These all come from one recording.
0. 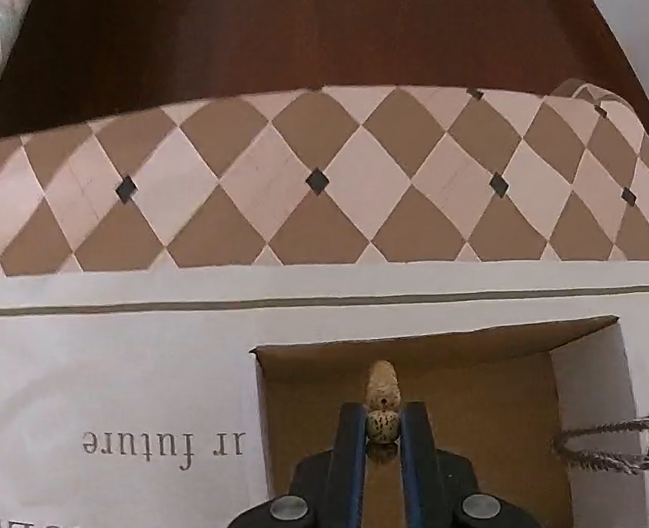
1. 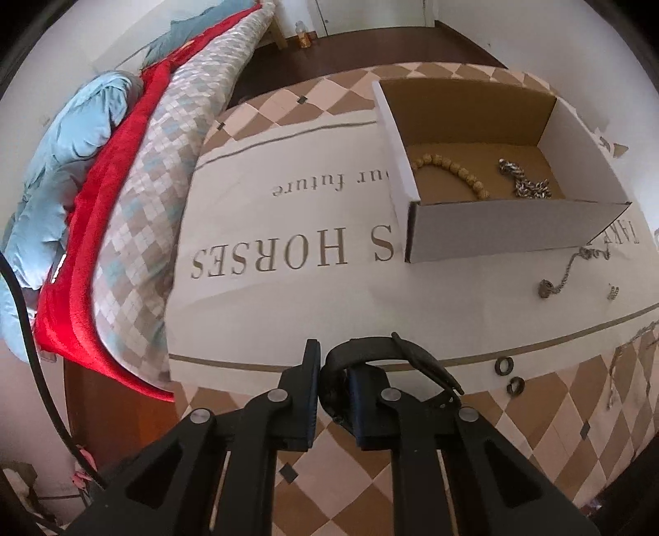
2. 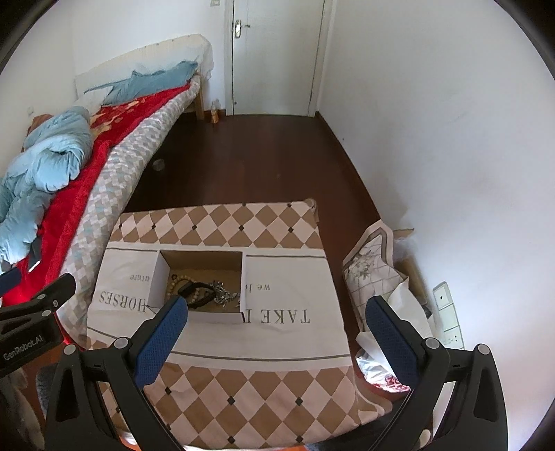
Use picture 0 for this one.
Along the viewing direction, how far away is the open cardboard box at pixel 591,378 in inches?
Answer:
Maybe 8.6 inches.
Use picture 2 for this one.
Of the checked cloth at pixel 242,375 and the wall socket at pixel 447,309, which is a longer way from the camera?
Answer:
The wall socket is farther.
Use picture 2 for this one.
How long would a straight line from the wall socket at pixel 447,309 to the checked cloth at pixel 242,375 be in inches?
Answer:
Close to 29.3 inches.
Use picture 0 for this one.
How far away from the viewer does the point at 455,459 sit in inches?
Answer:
About 3.6 inches from the camera.
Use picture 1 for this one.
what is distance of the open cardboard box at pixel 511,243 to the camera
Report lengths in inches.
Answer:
Maybe 5.4 inches.
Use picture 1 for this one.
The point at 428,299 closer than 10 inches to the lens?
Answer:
yes
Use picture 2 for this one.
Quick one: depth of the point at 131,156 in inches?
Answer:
Maybe 27.6 inches.
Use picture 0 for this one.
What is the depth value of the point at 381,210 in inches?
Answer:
11.2 inches, roughly.
